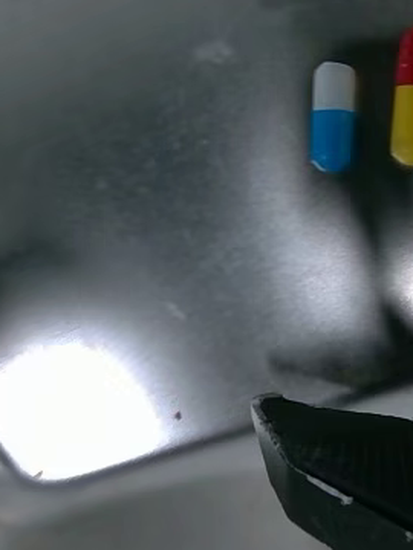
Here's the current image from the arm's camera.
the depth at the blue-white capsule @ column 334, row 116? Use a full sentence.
The distance from the camera to the blue-white capsule @ column 334, row 116 is 10.9cm.
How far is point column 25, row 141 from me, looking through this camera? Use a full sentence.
The camera is separated from point column 25, row 141 by 13.5cm.
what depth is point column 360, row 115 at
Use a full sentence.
Relative to the camera, point column 360, row 115 sits at a depth of 10.9cm.
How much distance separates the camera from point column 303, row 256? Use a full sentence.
Point column 303, row 256 sits 11.5cm from the camera.
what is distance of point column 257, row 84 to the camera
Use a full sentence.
From where the picture was taken, point column 257, row 84 is about 11.4cm away.
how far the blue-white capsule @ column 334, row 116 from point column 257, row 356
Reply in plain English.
Straight-line distance, the blue-white capsule @ column 334, row 116 to point column 257, row 356: 4.9cm.
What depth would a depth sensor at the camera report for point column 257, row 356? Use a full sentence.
Measured from the camera, point column 257, row 356 is 12.1cm away.
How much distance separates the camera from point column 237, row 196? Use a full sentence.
The distance between the camera and point column 237, row 196 comes out to 11.9cm.
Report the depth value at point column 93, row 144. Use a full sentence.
In this image, the depth of point column 93, row 144 is roughly 12.9cm.
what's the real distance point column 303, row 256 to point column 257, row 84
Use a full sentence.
The distance from point column 303, row 256 to point column 257, row 84 is 3.5cm.
